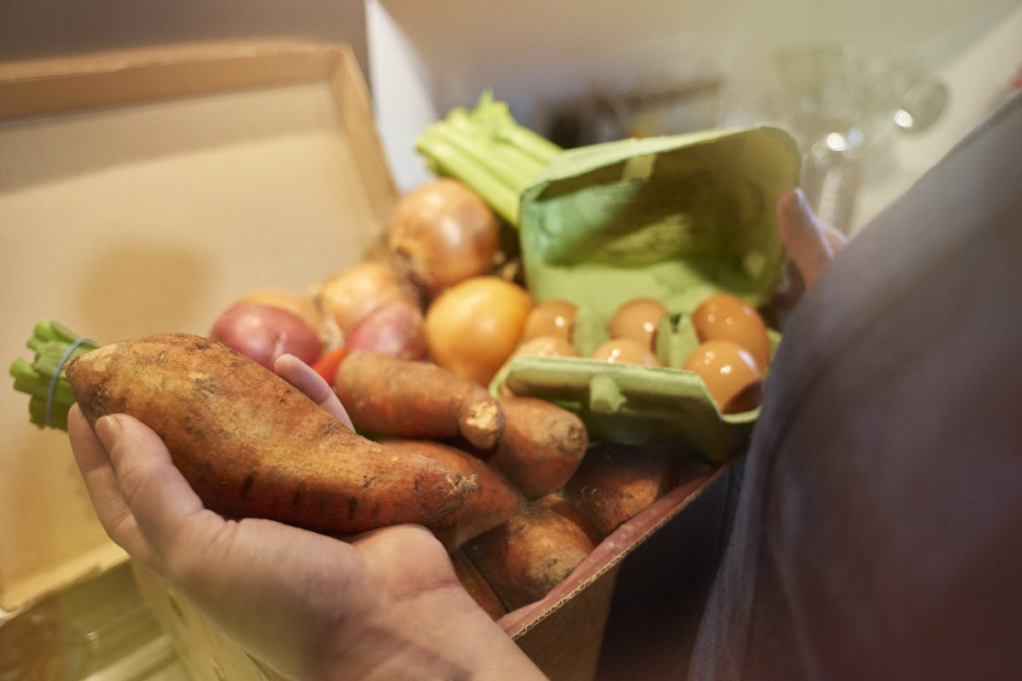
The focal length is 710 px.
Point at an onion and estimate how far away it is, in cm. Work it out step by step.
Pixel: (443, 235)
Edges: (397, 265), (489, 205)
Size in pixels = √((489 − 397)² + (265 − 205)²) = 110 px
True size ≈ 8.2 cm
Distance from the camera = focal length × true size ÷ size in pixels = 710 × 8.2 ÷ 110 = 52.9 cm
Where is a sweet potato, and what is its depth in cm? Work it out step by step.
Pixel: (260, 438)
Edges: (78, 358), (444, 515)
Size in pixels = √((444 − 78)² + (515 − 358)²) = 398 px
True size ≈ 15.3 cm
Distance from the camera = focal length × true size ÷ size in pixels = 710 × 15.3 ÷ 398 = 27.3 cm
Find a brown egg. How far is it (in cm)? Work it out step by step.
Pixel: (727, 374)
Edges: (699, 344), (757, 405)
Size in pixels = √((757 − 699)² + (405 − 344)²) = 84 px
True size ≈ 4.7 cm
Distance from the camera = focal length × true size ÷ size in pixels = 710 × 4.7 ÷ 84 = 39.7 cm
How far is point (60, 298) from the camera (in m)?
0.450
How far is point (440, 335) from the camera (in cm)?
49.3
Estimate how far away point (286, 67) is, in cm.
54.5
